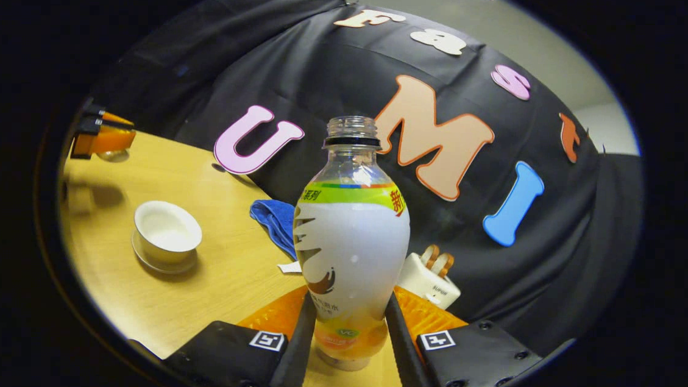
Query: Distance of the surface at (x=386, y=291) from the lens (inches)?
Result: 3.6in from the camera.
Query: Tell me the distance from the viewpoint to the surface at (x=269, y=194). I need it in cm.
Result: 71.8cm.
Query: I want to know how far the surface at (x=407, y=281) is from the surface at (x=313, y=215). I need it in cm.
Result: ~35.1cm
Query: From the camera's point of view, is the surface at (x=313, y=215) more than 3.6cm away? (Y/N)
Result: Y
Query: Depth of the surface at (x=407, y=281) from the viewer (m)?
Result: 0.343m or so.
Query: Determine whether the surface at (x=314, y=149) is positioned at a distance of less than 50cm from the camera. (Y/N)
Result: N
